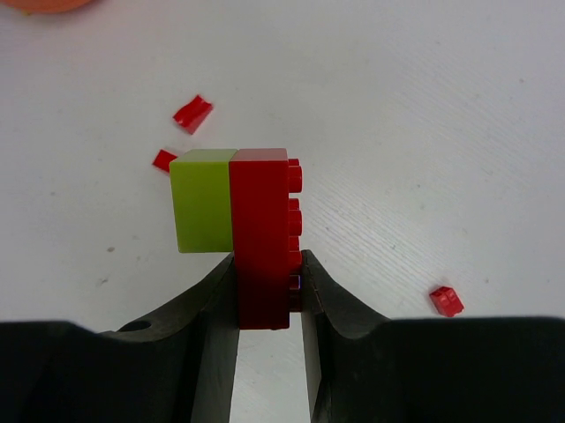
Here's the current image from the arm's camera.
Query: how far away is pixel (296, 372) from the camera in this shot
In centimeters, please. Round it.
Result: 29
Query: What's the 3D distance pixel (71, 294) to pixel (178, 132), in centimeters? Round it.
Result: 16
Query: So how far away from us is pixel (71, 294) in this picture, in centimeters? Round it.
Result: 29
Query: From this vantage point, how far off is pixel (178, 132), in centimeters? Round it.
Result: 30
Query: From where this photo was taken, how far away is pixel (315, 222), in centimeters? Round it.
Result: 30
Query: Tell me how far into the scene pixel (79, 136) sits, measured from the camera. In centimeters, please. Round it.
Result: 30
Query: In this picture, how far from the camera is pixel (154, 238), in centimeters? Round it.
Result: 30
